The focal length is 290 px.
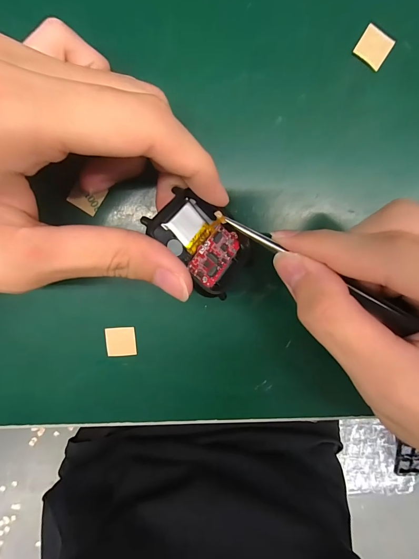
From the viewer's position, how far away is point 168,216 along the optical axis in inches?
4.94

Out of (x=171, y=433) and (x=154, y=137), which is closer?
(x=154, y=137)

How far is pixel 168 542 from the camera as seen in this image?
0.853 ft

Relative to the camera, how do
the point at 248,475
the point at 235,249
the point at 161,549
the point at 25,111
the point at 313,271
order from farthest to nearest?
the point at 248,475, the point at 161,549, the point at 235,249, the point at 313,271, the point at 25,111

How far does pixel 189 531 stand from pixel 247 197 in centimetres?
31.4

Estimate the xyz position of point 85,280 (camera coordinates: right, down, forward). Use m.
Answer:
(-0.064, 0.001, 0.151)

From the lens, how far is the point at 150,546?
0.255 m

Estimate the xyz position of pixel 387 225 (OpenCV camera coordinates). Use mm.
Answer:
(66, -20, 110)

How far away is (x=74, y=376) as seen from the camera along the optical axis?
6.29 inches

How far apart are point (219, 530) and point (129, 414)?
0.205 metres

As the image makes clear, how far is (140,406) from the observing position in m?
0.162

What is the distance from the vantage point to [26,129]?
78mm

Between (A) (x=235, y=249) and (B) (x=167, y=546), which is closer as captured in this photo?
(A) (x=235, y=249)

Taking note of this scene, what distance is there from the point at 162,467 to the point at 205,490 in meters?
0.050

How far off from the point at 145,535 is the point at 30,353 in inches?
8.63

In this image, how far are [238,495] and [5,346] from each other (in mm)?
278

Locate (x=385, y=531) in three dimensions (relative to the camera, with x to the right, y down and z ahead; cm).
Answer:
(23.4, 33.7, 39.3)

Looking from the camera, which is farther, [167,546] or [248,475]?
[248,475]

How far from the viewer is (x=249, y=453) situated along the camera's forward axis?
34.1 cm

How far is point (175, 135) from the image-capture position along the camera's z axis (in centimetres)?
10.1

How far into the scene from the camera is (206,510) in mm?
288

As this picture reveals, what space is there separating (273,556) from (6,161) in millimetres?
357

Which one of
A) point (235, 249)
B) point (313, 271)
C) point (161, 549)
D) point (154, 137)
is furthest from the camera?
point (161, 549)
